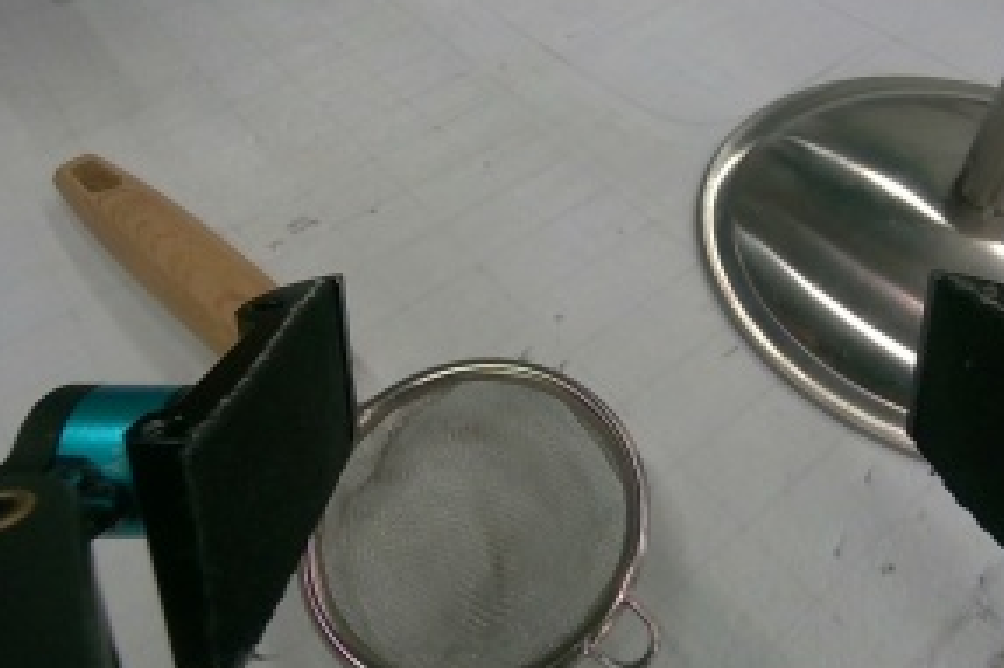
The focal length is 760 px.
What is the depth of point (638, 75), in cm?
26.8
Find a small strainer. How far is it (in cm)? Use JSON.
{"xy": [477, 543], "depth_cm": 16.2}
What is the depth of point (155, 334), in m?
0.202
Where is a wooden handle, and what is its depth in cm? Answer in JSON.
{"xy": [173, 253], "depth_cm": 19.3}
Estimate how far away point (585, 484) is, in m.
0.170
